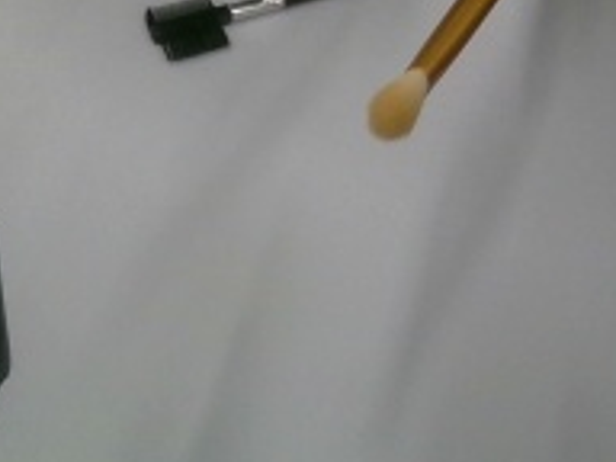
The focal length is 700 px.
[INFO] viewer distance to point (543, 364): 8.0 in
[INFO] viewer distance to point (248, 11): 9.8 in
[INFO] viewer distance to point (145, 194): 8.4 in
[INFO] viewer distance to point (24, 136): 8.6 in
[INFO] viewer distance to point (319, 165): 8.9 in
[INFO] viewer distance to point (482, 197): 8.9 in
